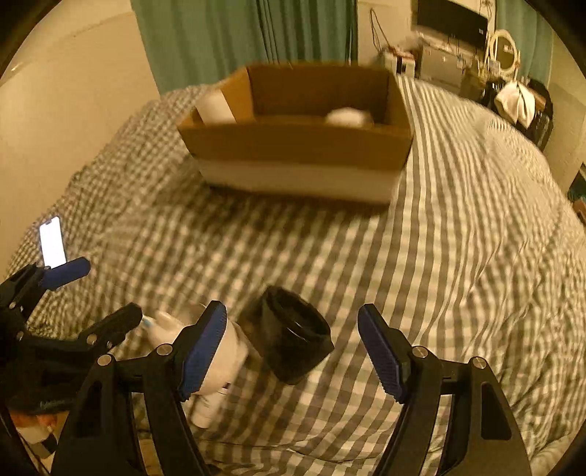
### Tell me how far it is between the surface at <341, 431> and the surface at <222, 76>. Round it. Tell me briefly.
Best guess: 71 in.

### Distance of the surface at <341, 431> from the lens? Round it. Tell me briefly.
It's 5 in away.

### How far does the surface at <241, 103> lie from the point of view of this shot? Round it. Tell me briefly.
Estimated at 11 in.

